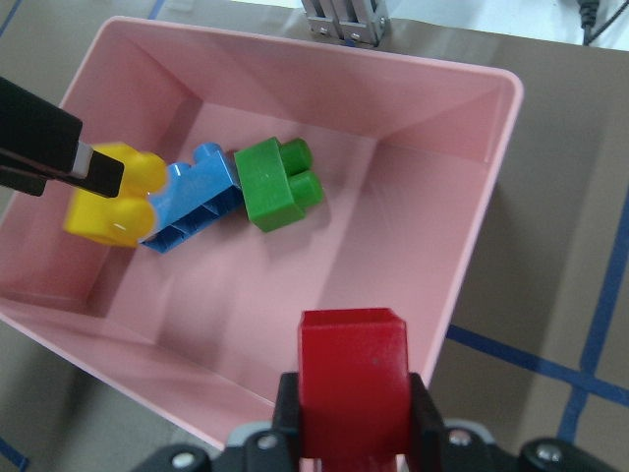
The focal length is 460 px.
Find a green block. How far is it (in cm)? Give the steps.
Pixel: (280, 186)
Opposite edges: (265, 141), (291, 222)
Size in the image = √((291 - 265)² + (222 - 141)²) = 85 px
Actual size ≈ 6.8 cm
Depth = focal length · actual size / size in the image = 460 · 6.8 / 85 = 36.8 cm
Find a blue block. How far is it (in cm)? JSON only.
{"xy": [201, 192], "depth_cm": 37.1}
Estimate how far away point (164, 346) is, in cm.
38.2
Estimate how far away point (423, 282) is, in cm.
33.1
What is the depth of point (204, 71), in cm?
38.6
